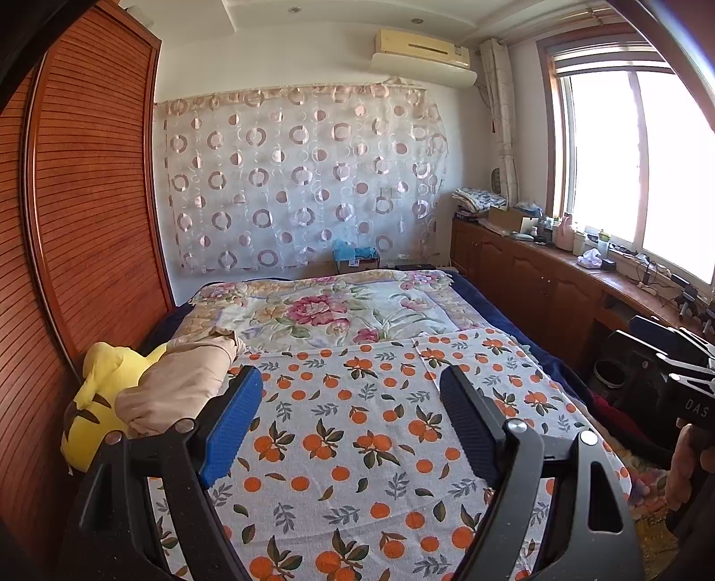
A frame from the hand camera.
Of the low wooden cabinet near (x=536, y=268) and the beige garment near (x=179, y=385), the lower depth value goes to the beige garment.
The estimated depth of the patterned curtain near (x=304, y=179) from the camera is 179 cm.
The scene depth at the spot at pixel (x=506, y=299) is 157 cm.
The vector from the floral blanket near (x=340, y=309) to the beige garment near (x=179, y=385) has a length of 86 cm.
The estimated depth of the floral blanket near (x=340, y=309) from the camera is 116 cm.
Going straight from the spot at pixel (x=505, y=406) to the orange-print cloth near (x=358, y=429) covers 22 cm.
Along the camera's viewing axis, the spot at pixel (x=224, y=250) is 188 cm out.
